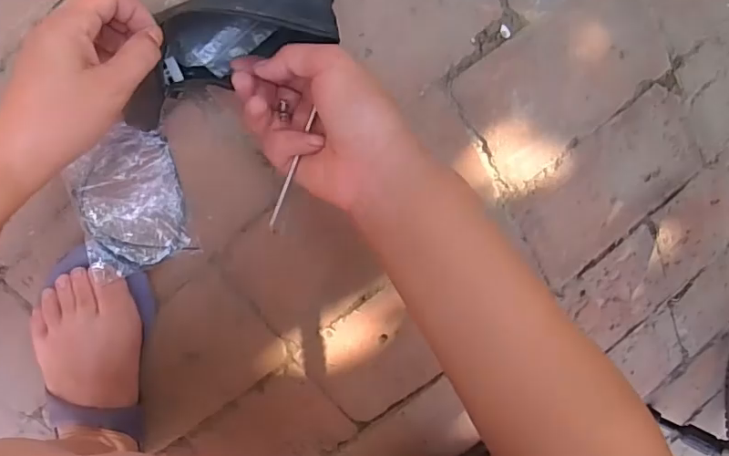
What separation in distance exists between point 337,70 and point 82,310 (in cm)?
27.8

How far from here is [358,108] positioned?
0.934ft

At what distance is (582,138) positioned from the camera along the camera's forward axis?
494 millimetres

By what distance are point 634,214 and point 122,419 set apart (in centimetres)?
52.6

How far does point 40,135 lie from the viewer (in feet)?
0.798

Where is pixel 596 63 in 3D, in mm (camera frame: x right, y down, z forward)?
(220, -156, 475)

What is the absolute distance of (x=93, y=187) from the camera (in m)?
0.383

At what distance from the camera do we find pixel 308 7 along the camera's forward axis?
12.49 inches

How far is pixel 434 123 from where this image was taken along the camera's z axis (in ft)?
1.492

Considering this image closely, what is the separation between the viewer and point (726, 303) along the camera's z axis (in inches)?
24.57

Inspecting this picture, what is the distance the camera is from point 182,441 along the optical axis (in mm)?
508

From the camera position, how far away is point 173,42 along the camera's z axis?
359 mm

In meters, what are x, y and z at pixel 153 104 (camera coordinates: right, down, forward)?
(-0.131, -0.083, 0.337)

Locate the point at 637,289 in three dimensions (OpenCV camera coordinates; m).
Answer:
(0.308, 0.055, 0.569)
